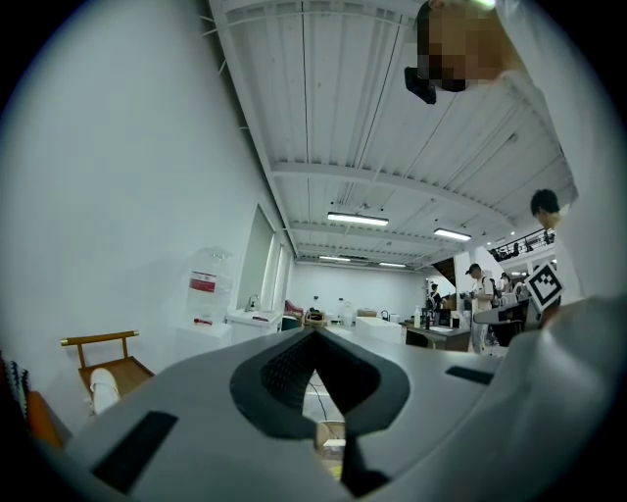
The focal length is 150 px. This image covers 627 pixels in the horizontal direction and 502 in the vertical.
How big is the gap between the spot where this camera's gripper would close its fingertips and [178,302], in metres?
1.290

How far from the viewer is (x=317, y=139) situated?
169.8 cm

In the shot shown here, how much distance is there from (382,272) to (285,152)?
194.15 inches

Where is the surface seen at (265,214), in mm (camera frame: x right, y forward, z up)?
(-914, 2770, 768)

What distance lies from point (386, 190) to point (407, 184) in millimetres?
433

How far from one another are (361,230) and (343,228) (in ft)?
1.729

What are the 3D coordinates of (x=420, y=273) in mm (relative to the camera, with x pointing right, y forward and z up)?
(4269, 5054, -778)

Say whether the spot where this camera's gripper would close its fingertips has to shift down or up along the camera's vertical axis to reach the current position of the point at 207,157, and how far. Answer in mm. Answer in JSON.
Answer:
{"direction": "up", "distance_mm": 895}

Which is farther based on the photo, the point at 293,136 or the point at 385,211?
the point at 385,211

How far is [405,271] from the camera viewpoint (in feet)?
16.762

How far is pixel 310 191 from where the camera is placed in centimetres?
280.3

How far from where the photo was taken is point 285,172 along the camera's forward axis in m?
2.059

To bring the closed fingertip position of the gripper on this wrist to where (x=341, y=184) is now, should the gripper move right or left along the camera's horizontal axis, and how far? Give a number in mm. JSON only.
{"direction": "right", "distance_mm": 513}

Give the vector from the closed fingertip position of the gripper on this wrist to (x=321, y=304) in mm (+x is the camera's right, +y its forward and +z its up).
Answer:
(311, 4859, -1724)

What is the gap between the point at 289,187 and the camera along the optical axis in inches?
107.41

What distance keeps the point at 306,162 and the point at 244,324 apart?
238.3 cm

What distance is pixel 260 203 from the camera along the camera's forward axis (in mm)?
2419

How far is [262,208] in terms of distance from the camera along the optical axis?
2563 millimetres

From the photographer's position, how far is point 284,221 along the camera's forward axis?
3.654m

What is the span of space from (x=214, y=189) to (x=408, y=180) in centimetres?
274.7

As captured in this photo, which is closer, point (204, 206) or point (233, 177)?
point (204, 206)

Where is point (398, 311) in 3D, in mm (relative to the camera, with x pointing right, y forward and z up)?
(3133, 4770, -2125)

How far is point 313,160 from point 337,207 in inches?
53.68

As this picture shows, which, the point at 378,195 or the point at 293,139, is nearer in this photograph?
the point at 293,139

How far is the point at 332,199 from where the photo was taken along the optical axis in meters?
2.964

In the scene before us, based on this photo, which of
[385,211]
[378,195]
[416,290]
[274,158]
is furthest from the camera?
[416,290]

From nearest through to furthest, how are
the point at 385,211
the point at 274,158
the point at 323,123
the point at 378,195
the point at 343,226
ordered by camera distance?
the point at 323,123 < the point at 274,158 < the point at 378,195 < the point at 385,211 < the point at 343,226
